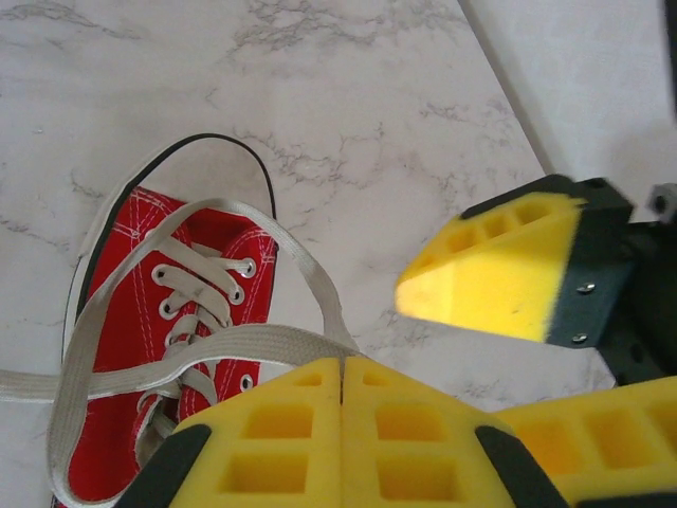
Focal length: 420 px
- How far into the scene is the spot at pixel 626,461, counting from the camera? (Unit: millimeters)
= 76
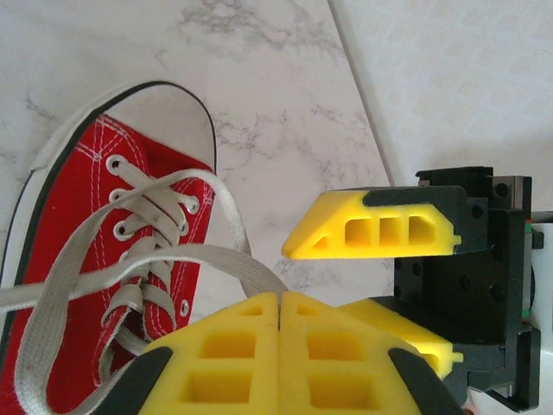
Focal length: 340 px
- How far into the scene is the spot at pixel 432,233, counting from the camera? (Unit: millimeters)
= 126
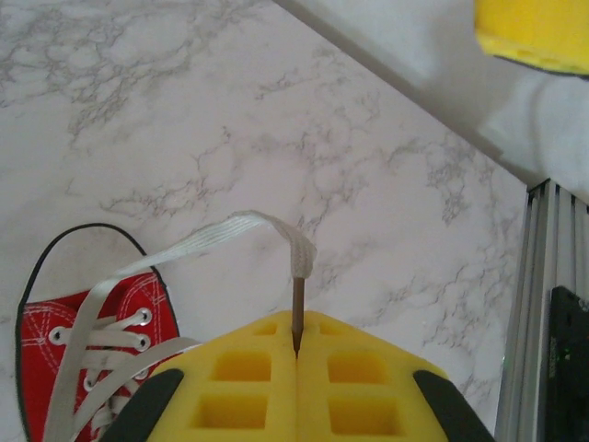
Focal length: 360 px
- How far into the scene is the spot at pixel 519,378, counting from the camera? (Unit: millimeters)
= 342
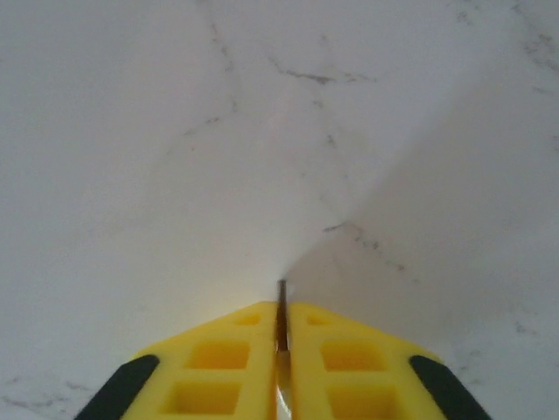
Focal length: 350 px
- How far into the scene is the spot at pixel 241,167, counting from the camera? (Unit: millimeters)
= 92
